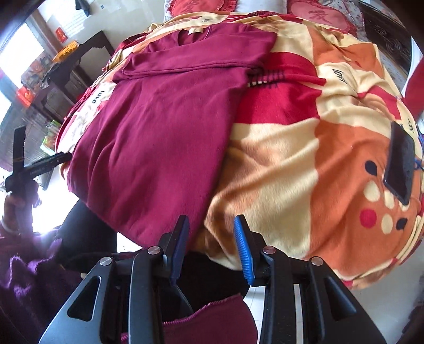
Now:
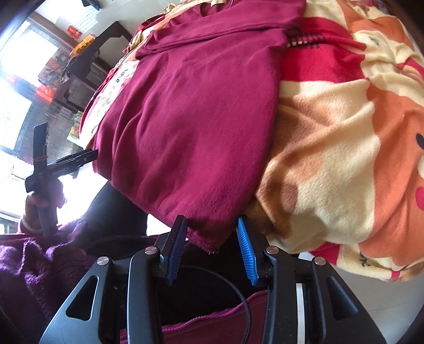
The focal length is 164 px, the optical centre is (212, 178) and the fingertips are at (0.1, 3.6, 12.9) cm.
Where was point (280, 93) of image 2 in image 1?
[231, 136]
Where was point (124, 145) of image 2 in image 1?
[99, 172]
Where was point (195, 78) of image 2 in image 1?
[163, 115]
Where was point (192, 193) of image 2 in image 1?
[156, 220]
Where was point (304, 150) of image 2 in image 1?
[241, 188]
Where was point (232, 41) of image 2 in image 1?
[200, 78]
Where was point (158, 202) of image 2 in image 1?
[126, 224]
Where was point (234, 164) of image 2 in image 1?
[187, 200]
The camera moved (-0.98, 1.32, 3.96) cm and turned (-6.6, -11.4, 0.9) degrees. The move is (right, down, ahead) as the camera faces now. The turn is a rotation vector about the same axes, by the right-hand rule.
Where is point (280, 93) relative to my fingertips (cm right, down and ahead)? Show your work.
Same point in image 1: (231, 136)
Lens distortion: too large to triangulate
Estimated depth ~ 14.3 cm
Right of the camera ~ 7.1 cm
Down from the camera ~ -8.9 cm
From the fingertips = (right, down, depth) - fingertips = (7.1, -8.9, 14.3) - (0.1, 3.6, 12.9) = (7.0, -12.5, 1.4) cm
If I closed now, would that point be between the fingertips? no
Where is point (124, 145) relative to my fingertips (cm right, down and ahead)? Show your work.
Same point in image 1: (99, 172)
Lens distortion: too large to triangulate
Estimated depth ~ 22.0 cm
Right of the camera ~ -13.4 cm
Down from the camera ~ -5.0 cm
From the fingertips = (right, down, depth) - fingertips = (-13.4, -5.0, 22.0) - (0.1, 3.6, 12.9) = (-13.5, -8.6, 9.1) cm
If I closed now, would that point be between the fingertips? no
